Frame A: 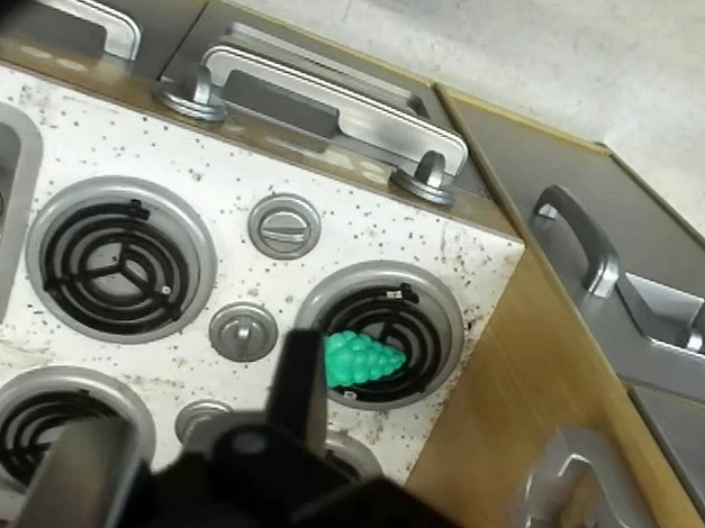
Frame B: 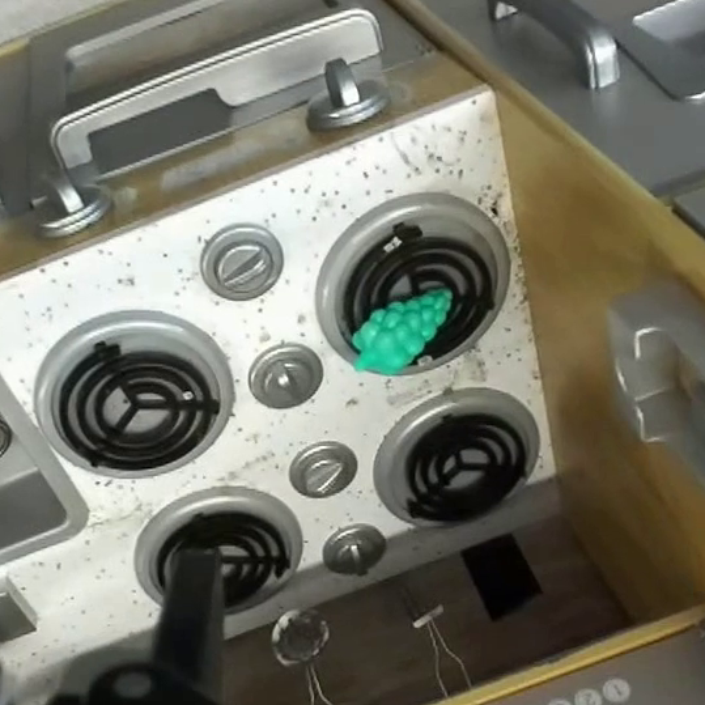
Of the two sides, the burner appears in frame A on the left.
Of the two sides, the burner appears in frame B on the left.
